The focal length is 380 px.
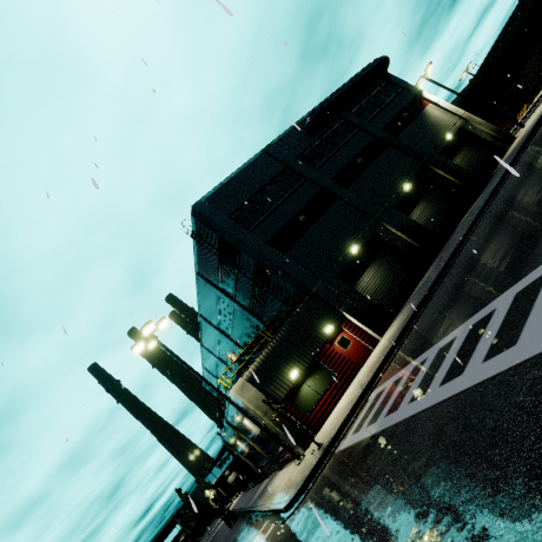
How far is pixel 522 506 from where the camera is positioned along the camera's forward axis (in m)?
3.30

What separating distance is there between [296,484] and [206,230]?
59.4 feet

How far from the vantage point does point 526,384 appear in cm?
475

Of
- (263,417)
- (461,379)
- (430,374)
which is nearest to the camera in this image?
(461,379)

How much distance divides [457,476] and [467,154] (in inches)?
1361

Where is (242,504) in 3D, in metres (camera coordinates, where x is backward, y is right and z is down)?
(-35.23, -2.88, 23.28)

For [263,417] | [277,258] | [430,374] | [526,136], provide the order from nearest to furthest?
1. [430,374]
2. [263,417]
3. [277,258]
4. [526,136]

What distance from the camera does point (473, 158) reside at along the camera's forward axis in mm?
33589

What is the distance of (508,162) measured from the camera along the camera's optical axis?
2600cm

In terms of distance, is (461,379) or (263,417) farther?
(263,417)

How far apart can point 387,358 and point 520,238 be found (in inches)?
281

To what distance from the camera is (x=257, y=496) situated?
84.0ft

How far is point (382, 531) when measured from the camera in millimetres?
5321

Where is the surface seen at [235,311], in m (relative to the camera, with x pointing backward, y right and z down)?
(-32.99, -3.22, 3.68)

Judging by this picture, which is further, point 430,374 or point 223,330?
point 223,330

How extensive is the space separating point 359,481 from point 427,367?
339cm

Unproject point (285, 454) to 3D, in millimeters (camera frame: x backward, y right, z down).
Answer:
(-21631, 869, 10991)

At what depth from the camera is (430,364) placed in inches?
373

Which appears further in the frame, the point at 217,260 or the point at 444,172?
the point at 444,172

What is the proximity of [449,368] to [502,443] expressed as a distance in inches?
151

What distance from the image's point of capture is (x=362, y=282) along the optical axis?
979 inches

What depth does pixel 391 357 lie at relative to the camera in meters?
15.4

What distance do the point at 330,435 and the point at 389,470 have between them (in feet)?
26.2
